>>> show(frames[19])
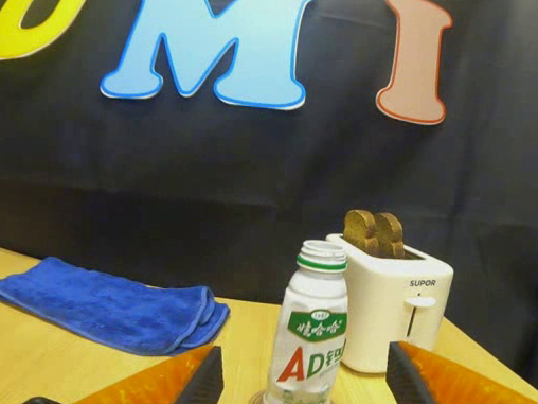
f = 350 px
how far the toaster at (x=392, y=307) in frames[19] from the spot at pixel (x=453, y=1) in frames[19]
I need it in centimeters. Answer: 69.5 centimeters
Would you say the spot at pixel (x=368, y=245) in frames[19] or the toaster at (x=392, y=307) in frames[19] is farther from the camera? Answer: the spot at pixel (x=368, y=245) in frames[19]
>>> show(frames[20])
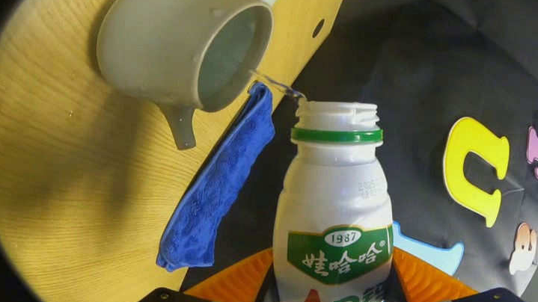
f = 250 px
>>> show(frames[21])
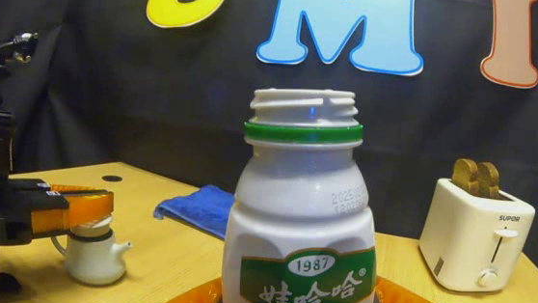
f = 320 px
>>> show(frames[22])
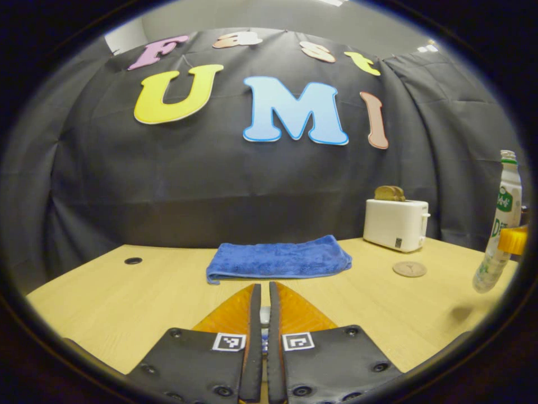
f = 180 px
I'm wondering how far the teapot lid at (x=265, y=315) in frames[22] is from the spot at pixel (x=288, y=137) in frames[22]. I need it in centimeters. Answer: 57.7 centimeters
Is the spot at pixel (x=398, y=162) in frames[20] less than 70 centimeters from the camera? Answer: yes
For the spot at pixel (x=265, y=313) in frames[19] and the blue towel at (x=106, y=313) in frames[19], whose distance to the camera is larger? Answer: the spot at pixel (x=265, y=313) in frames[19]
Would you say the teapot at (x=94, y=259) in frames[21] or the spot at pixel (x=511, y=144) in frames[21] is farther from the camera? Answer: the spot at pixel (x=511, y=144) in frames[21]
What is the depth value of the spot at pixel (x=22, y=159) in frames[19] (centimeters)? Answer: 53.2 centimeters
